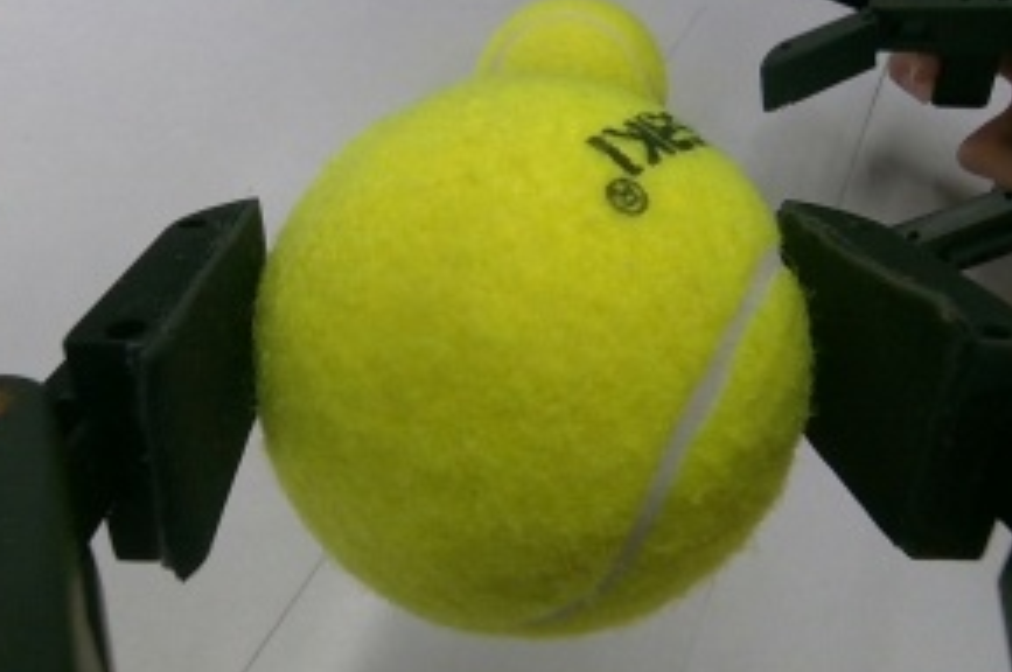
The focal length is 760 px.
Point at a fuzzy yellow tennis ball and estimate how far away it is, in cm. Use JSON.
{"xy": [534, 330], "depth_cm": 7.6}
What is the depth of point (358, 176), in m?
0.09
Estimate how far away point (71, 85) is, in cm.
27.1
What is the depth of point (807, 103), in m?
0.35
